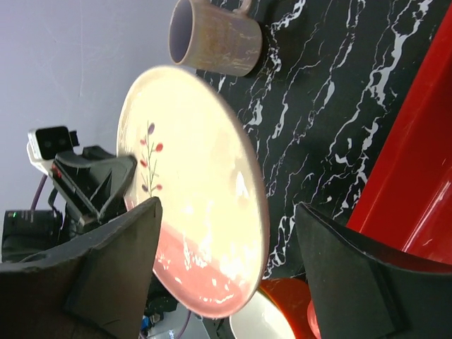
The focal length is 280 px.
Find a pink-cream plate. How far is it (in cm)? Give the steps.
Location: (187, 140)
Edges: (145, 72), (244, 305)
Span in the image = sqrt((244 - 145)**2 + (305 - 72)**2) = 253 px
Physical span ~ 19.1 cm
Distance = focal length * physical span / span in the image = 280 * 19.1 / 253 = 21.1 cm
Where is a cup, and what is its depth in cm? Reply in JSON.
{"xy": [212, 39], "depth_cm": 35.8}
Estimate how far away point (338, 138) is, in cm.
30.8
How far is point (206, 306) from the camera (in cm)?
22.9
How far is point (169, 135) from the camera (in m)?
0.23
